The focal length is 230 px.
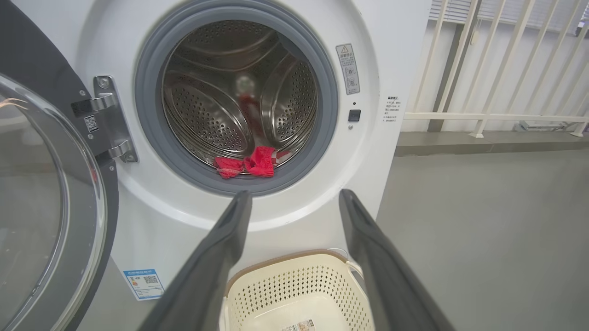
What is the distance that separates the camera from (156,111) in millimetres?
345

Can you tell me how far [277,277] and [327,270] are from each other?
12.3 centimetres

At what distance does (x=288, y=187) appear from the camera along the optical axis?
18.32 inches

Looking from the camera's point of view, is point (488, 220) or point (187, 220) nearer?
point (187, 220)

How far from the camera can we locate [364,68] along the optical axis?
372mm

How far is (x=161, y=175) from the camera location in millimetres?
396

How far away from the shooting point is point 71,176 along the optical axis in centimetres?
23.3

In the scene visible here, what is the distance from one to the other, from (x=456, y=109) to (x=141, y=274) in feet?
6.15

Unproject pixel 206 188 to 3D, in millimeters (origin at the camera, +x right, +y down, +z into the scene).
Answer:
(-167, 49, 426)

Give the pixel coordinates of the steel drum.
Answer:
(207, 119)

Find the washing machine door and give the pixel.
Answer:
[51,192]

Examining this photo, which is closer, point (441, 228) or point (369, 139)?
point (369, 139)

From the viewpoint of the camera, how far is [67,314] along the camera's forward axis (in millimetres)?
209

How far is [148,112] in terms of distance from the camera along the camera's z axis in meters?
0.34

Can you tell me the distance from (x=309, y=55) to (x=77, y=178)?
1.103 feet

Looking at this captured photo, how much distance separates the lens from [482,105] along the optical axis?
57.57 inches

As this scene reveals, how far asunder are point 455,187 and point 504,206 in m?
0.19

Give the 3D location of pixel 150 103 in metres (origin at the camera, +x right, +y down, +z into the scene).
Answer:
(-0.219, -0.091, 0.334)

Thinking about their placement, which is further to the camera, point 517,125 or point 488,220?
point 517,125
